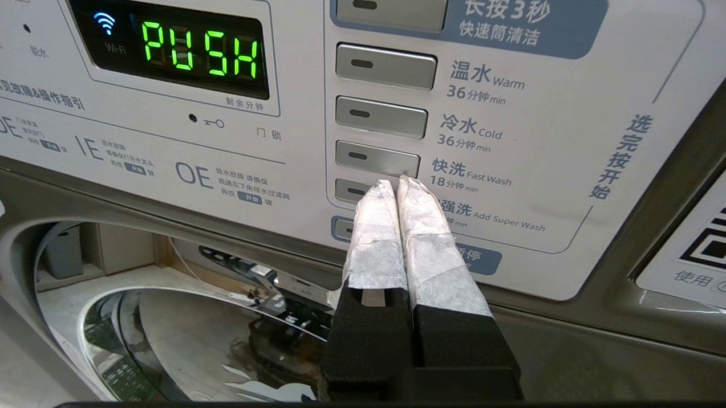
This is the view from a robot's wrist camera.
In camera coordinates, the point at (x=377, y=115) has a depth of 129 mm.
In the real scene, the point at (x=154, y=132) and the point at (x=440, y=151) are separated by 124 mm, point to point.
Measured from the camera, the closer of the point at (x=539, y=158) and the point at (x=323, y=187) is the point at (x=539, y=158).
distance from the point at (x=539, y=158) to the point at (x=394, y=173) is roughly 50 mm
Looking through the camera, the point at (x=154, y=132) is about 162 mm away.
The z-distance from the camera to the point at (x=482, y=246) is 146 mm.
